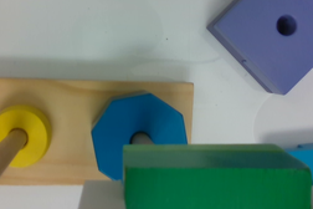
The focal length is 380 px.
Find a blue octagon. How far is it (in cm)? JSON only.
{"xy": [121, 134], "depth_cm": 28.1}
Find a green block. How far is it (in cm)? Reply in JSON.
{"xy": [214, 198], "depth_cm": 12.6}
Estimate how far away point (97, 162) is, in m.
0.282
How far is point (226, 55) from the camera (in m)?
0.330
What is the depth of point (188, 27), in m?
0.326
